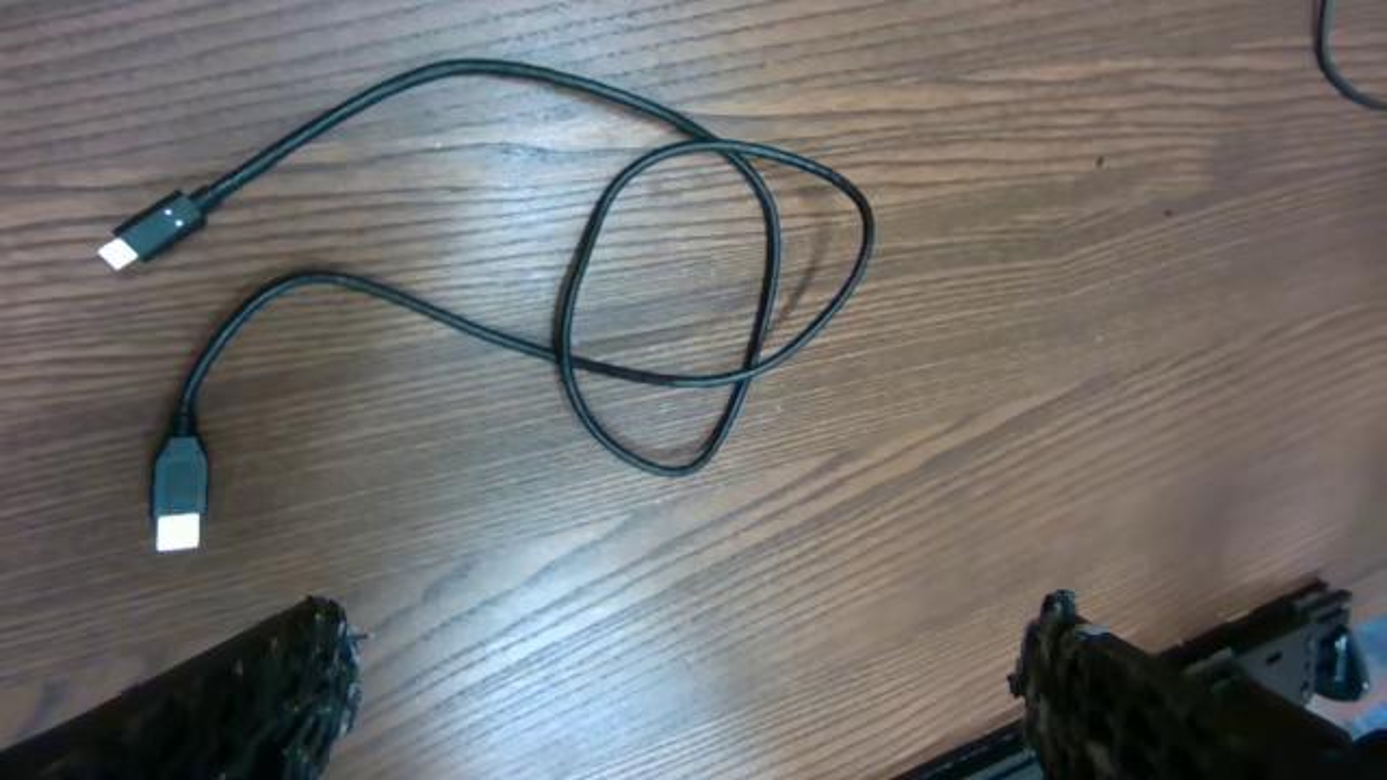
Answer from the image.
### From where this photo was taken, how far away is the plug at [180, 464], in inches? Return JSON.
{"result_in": 9.3}

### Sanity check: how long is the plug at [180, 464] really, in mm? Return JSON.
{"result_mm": 40}

